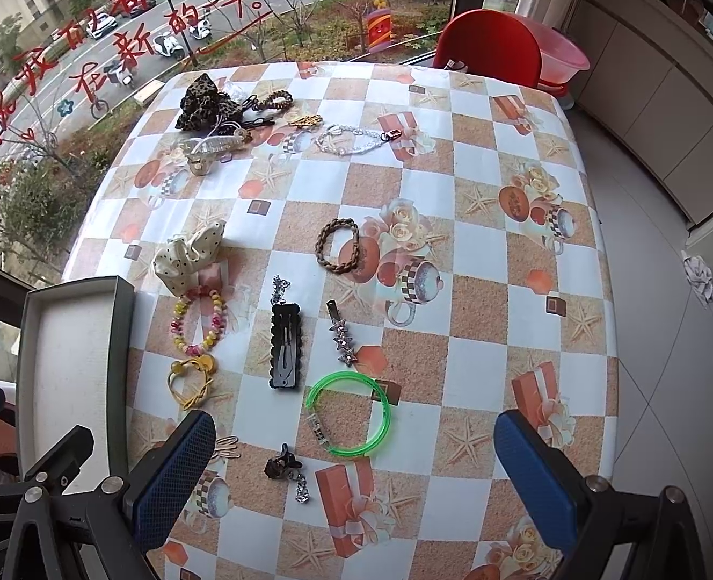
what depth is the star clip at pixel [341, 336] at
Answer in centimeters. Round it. It's about 31 centimeters away.
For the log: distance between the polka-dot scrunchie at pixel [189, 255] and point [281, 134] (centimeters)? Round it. Just about 23 centimeters.
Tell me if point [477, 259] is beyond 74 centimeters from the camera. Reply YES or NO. NO
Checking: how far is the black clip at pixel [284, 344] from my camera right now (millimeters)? Roughly 306 millimeters.
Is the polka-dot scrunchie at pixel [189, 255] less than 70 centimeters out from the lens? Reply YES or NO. YES
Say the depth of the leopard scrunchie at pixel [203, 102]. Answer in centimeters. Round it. Approximately 40 centimeters.
